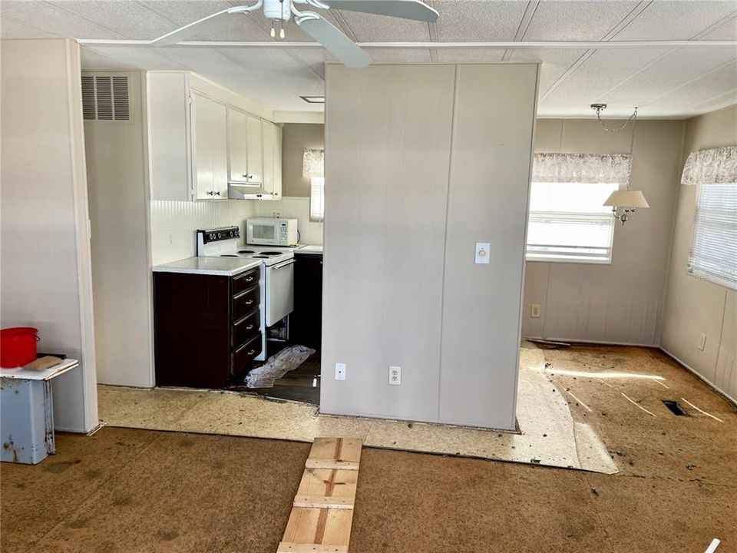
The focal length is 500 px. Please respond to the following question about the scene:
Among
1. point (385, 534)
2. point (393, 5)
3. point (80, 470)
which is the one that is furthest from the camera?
point (80, 470)

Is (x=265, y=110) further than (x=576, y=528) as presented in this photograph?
Yes

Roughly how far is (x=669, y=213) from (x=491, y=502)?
3864mm

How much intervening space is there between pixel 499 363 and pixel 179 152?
261 centimetres

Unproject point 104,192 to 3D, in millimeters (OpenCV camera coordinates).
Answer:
(-1862, -594, 3537)

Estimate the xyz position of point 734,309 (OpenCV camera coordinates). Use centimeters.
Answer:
(280, 25, 383)

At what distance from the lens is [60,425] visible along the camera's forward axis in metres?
2.99

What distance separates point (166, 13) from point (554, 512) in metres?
2.93

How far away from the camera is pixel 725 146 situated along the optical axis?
4.03 metres

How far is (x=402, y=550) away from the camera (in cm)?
210

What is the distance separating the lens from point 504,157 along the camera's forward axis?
2.98 metres

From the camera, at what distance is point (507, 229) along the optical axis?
9.96 ft

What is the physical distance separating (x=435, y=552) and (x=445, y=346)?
131 cm

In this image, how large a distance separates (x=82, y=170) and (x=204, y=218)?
63.0 inches

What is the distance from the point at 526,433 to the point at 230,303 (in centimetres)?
219

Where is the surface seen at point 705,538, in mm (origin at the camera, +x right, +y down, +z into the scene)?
(1502, 1164, 2230)

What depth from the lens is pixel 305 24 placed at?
1667 millimetres

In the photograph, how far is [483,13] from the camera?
2.16 meters

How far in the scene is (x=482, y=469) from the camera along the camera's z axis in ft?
8.97

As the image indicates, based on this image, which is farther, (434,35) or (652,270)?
(652,270)

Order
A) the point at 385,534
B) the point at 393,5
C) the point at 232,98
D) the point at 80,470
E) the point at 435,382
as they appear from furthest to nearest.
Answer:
the point at 232,98
the point at 435,382
the point at 80,470
the point at 385,534
the point at 393,5

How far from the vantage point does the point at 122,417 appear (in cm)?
320

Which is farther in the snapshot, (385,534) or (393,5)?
(385,534)
